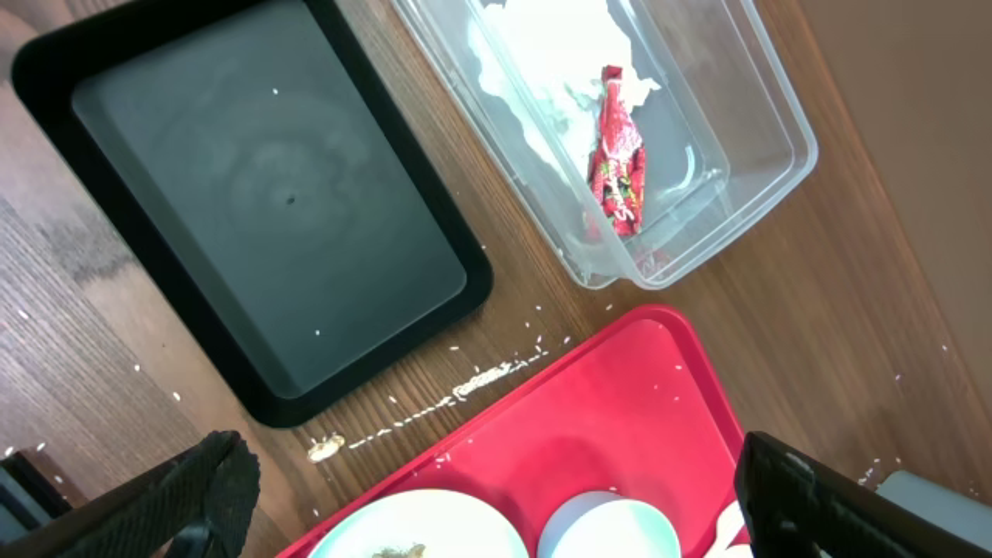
The red tray at pixel [620, 419], compared to the black tray at pixel [264, 202], appears on the right side in the image.
The red tray at pixel [620, 419] is the target; the vertical direction the black tray at pixel [264, 202] needs to travel in the image is down.
